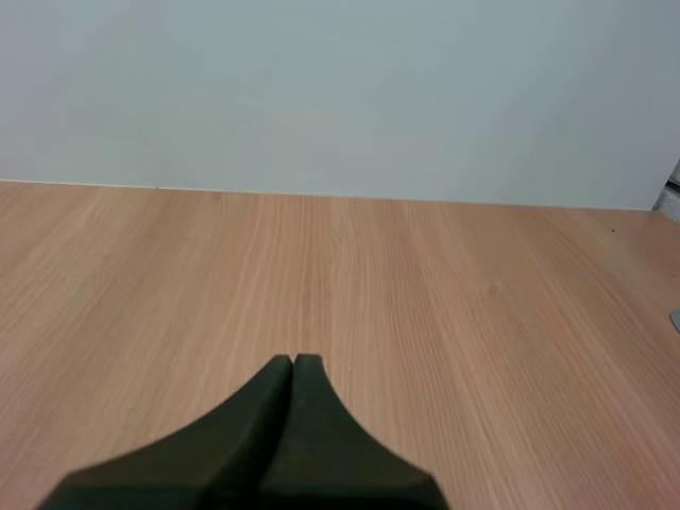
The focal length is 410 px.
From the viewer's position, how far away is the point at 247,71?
15.90 inches

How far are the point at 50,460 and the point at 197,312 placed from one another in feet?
0.414

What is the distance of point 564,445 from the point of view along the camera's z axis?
0.808 ft

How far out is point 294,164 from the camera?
464mm

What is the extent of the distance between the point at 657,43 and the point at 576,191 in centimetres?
16.5

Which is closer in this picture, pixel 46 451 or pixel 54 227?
pixel 46 451

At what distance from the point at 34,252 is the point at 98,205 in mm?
90

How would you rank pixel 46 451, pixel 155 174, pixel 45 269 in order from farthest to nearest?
pixel 155 174 → pixel 45 269 → pixel 46 451

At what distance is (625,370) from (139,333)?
35.4 cm

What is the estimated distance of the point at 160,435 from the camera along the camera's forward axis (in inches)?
9.20

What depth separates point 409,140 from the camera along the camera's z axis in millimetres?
453

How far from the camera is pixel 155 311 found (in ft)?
1.028

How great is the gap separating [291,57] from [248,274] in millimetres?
215

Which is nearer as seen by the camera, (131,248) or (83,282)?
(83,282)

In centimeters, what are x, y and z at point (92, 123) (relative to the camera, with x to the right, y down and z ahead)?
(-26.3, -14.3, 43.0)

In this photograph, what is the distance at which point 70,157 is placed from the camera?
0.451m

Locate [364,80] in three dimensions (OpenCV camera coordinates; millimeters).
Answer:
(22, -180, 413)

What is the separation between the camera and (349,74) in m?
0.409

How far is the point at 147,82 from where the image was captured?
1.334ft

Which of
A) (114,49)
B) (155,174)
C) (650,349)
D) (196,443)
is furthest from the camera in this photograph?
(155,174)

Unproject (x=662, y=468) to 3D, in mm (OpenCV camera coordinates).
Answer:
(187, 122, 239)

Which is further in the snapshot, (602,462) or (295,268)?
(295,268)

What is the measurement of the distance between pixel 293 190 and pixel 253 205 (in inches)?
2.10
